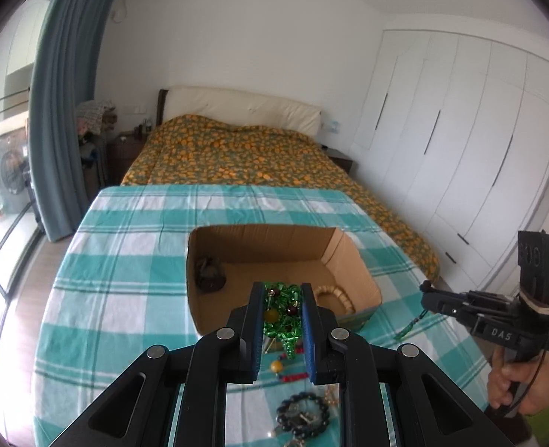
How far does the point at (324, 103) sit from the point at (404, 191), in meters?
Around 1.388 m.

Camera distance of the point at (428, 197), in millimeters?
Around 1835 mm.

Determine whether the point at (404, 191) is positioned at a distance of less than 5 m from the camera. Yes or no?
Yes.

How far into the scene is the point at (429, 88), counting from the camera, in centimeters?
Around 162.9 cm.

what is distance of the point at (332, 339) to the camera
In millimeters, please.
Around 70 mm.

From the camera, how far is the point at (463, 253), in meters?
Around 1.474 m.

